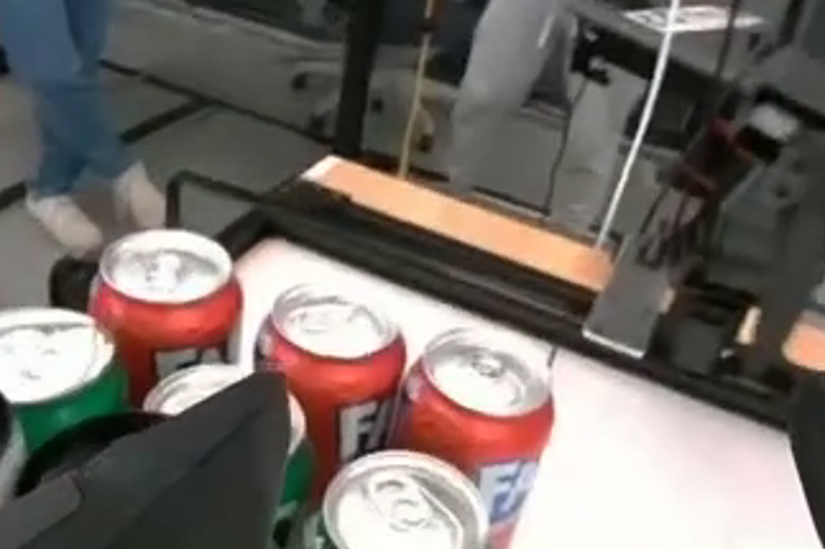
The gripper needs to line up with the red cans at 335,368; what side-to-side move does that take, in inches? 2.3 inches left, roughly.
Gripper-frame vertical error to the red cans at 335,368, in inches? Shift 3.8 inches down.
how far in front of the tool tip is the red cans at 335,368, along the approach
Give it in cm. About 19.8 centimeters.
